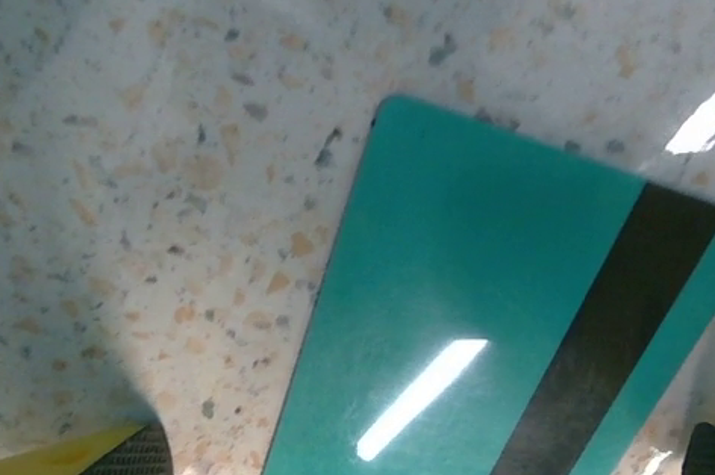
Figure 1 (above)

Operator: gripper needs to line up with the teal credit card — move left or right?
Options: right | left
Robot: right
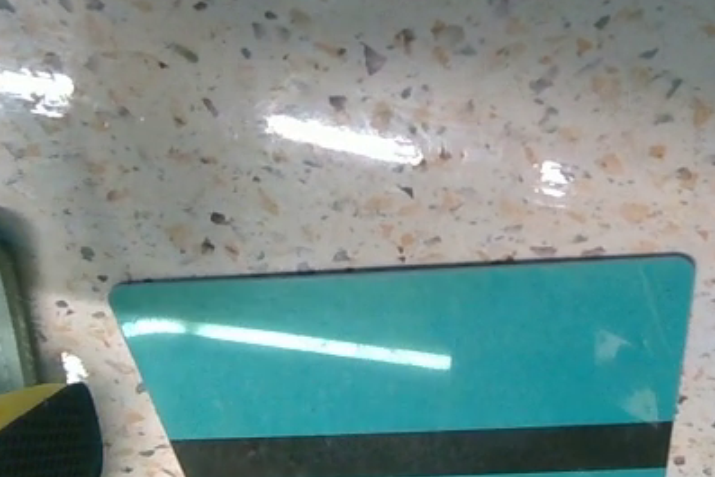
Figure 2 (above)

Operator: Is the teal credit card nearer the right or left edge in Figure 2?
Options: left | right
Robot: right
